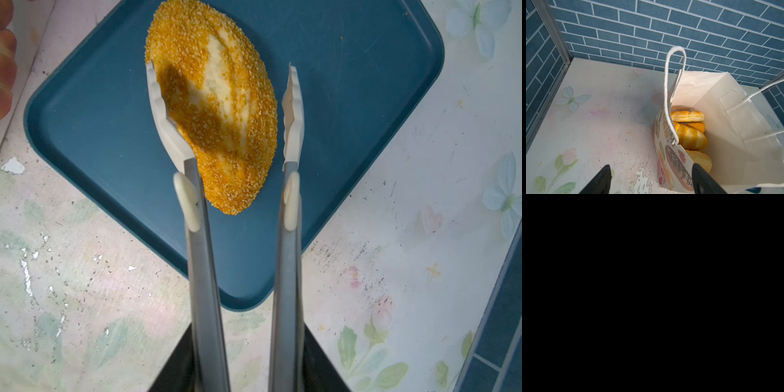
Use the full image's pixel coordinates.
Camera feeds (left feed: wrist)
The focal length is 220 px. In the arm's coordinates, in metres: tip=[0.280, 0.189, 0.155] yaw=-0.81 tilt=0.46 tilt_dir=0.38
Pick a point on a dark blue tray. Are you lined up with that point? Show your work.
Dark blue tray: pixel (88, 142)
Going straight down, the gripper lands at: (216, 251)
Offset right in the image ≈ -0.116 m
Offset up in the image ≈ 0.100 m
Image right, in the arm's axes = (cos(yaw), sin(yaw)) = (cos(-0.81), sin(-0.81)) = (0.689, -0.724)
Image up, in the arm's axes = (-sin(yaw), cos(yaw)) = (0.724, 0.689)
Move = offset right × image right + offset up × image up = -0.116 × (0.689, -0.724) + 0.100 × (0.724, 0.689) = (-0.008, 0.153) m
Target = tip + move = (0.280, 0.189) + (-0.008, 0.153) = (0.272, 0.342) m
Distance to move = √((-0.008)² + 0.153²) = 0.153 m
Lined up (within 0.02 m)? 0.153 ≥ 0.02, so no
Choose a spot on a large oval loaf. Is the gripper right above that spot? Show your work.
Large oval loaf: pixel (223, 101)
Going straight down, the gripper lands at: (216, 251)
Offset right in the image ≈ 0.000 m
Offset up in the image ≈ 0.119 m
Image right, in the arm's axes = (cos(yaw), sin(yaw)) = (cos(-0.81), sin(-0.81)) = (0.689, -0.724)
Image up, in the arm's axes = (-sin(yaw), cos(yaw)) = (0.724, 0.689)
Move = offset right × image right + offset up × image up = 0.000 × (0.689, -0.724) + 0.119 × (0.724, 0.689) = (0.086, 0.082) m
Target = tip + move = (0.280, 0.189) + (0.086, 0.082) = (0.366, 0.271) m
Distance to move = √(0.086² + 0.082²) = 0.119 m
Lined up (within 0.02 m)? 0.119 ≥ 0.02, so no
